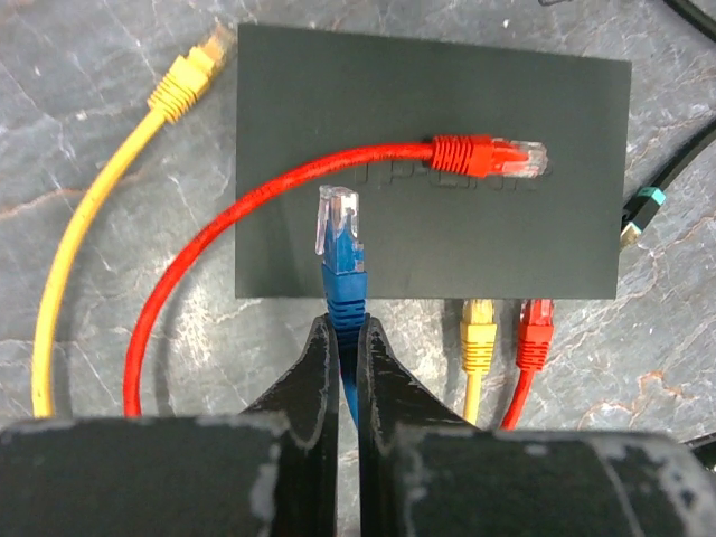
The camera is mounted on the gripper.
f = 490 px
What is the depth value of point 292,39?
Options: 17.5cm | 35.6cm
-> 17.5cm
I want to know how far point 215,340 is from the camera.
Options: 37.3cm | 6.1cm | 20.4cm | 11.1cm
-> 20.4cm
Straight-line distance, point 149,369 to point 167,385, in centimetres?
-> 1.0cm
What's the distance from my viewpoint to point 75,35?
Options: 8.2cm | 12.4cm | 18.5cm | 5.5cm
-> 18.5cm
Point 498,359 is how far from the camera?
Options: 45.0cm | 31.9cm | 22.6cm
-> 22.6cm
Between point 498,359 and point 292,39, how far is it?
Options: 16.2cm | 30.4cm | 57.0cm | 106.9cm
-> 16.2cm
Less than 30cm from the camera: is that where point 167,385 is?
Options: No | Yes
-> Yes
